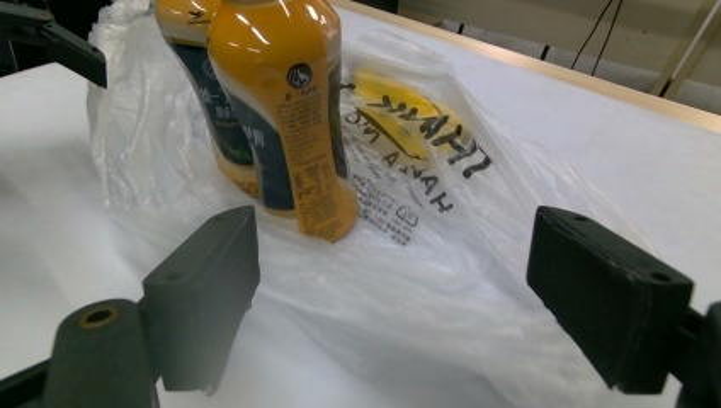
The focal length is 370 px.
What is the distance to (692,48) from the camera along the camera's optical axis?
42.83 inches

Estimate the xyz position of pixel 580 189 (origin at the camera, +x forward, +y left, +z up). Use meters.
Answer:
(0.253, -0.153, 0.011)

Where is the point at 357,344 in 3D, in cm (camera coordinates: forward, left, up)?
(19.0, 0.1, -7.2)

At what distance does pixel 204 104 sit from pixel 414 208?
142 mm

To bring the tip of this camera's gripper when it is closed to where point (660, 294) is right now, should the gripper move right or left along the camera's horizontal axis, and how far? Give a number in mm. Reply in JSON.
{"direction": "right", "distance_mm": 43}

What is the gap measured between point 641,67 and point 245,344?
4.916ft

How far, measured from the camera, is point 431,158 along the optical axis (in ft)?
0.85

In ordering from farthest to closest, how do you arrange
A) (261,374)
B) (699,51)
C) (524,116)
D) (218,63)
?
(699,51) > (524,116) > (261,374) > (218,63)

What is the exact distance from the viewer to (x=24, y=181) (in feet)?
0.97

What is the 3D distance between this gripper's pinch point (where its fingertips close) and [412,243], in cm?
12.0

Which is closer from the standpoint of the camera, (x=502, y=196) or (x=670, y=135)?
(x=502, y=196)

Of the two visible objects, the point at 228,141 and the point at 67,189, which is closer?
the point at 228,141

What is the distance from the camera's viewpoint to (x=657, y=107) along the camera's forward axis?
340mm

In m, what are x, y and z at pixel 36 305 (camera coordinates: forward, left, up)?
(0.215, 0.189, -0.059)

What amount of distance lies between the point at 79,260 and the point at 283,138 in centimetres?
17.3

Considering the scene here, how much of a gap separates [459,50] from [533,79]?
9.1 centimetres

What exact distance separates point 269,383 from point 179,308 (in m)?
0.13

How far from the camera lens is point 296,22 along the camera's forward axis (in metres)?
0.14

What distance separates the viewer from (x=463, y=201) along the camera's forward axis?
9.41 inches

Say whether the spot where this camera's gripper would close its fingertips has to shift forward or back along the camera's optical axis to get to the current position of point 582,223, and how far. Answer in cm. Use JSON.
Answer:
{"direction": "back", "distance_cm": 2.7}

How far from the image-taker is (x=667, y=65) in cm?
114.7

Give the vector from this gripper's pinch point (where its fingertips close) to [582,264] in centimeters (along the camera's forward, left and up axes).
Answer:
(-3.5, -3.8, -0.4)

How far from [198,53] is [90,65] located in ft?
0.41

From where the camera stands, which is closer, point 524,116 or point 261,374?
point 261,374

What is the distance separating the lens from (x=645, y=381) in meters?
0.07

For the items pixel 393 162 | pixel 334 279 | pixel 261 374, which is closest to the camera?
pixel 261 374

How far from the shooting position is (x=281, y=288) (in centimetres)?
21.0
